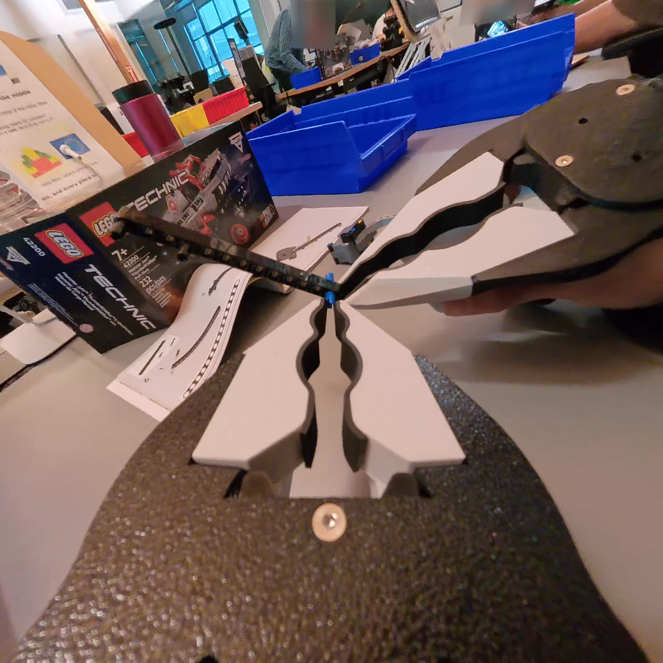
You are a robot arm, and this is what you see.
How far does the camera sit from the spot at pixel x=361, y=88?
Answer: 3.317 meters.
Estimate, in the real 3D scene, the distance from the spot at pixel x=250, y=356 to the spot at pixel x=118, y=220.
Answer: 0.077 meters.
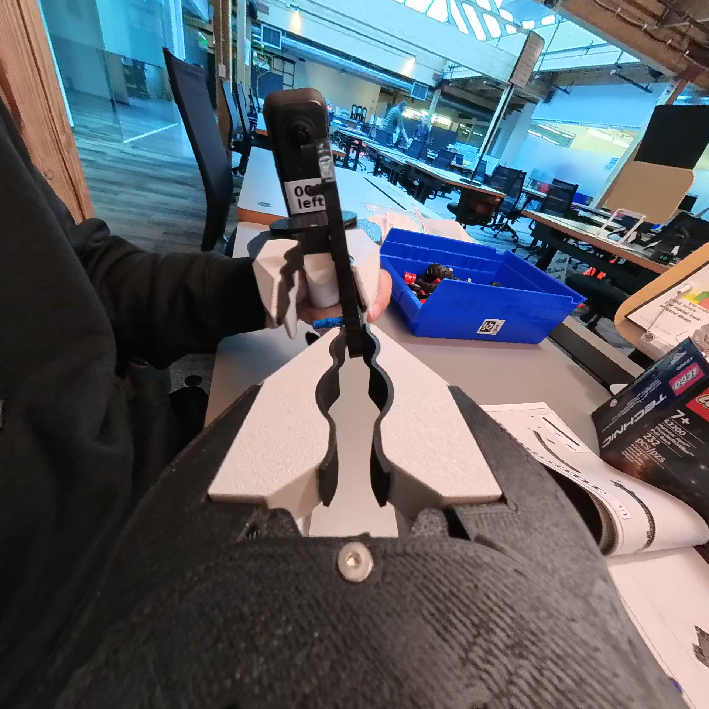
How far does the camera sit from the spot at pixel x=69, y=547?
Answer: 0.150 meters.
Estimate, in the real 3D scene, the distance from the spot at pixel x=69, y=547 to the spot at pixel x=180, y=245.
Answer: 2.454 meters.
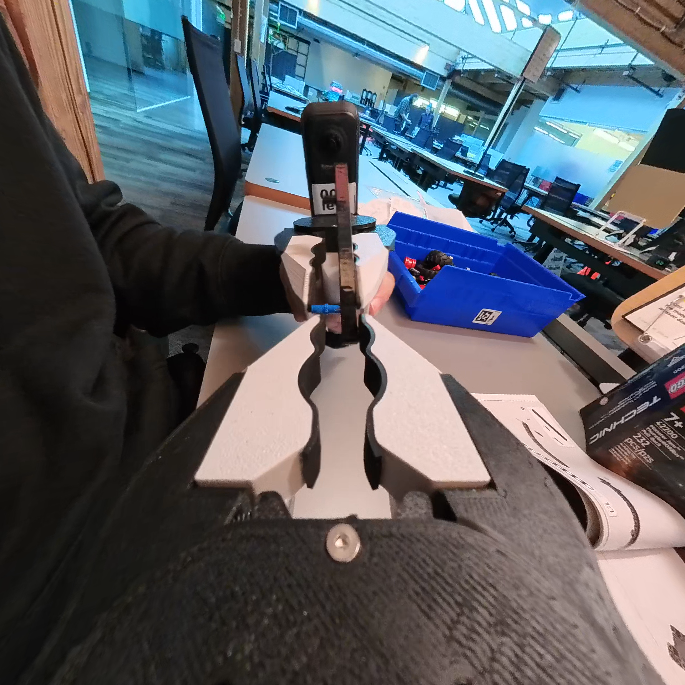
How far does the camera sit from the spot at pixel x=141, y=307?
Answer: 0.296 meters.
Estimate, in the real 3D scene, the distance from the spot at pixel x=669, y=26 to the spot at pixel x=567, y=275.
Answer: 5.423 meters.
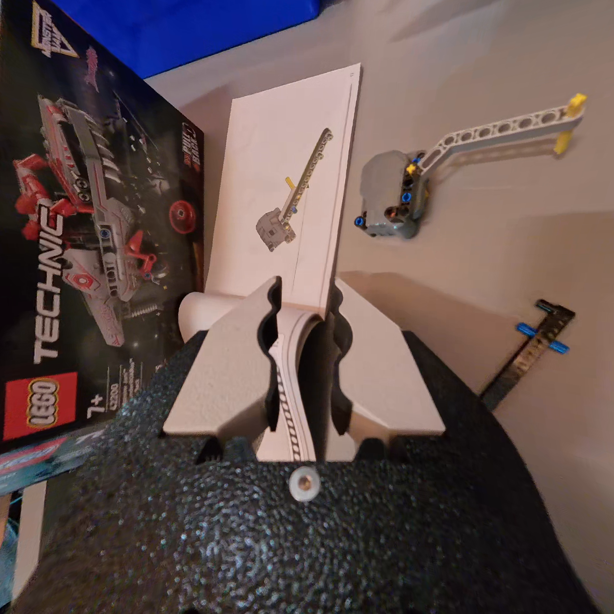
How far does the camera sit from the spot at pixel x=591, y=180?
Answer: 0.142 meters.
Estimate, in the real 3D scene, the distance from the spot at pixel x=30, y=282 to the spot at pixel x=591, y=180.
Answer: 0.315 meters.
